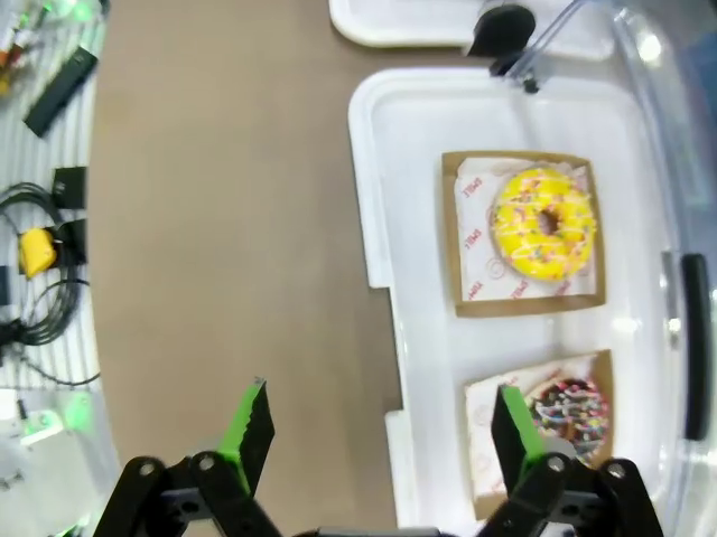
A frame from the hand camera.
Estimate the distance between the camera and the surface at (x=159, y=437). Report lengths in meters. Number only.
0.317

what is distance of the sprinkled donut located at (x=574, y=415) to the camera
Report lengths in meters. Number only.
0.293

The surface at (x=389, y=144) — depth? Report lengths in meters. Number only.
0.323

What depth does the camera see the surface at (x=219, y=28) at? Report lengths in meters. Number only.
0.330

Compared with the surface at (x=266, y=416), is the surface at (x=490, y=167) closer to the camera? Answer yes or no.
no

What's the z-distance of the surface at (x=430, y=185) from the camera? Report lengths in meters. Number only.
0.327

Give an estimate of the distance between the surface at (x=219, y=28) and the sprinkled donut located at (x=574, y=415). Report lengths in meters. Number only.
0.482

